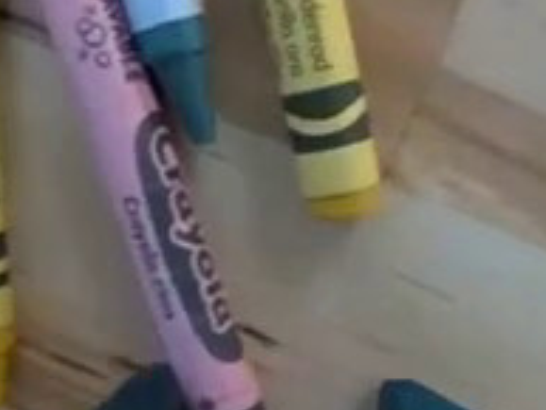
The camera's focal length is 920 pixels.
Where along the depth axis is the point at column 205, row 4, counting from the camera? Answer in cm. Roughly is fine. 10
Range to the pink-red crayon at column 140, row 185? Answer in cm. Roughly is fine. 10
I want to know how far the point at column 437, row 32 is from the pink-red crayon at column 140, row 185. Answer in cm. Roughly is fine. 4
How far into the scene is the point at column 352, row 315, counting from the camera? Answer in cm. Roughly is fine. 11
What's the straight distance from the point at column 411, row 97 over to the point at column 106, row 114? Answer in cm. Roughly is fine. 3
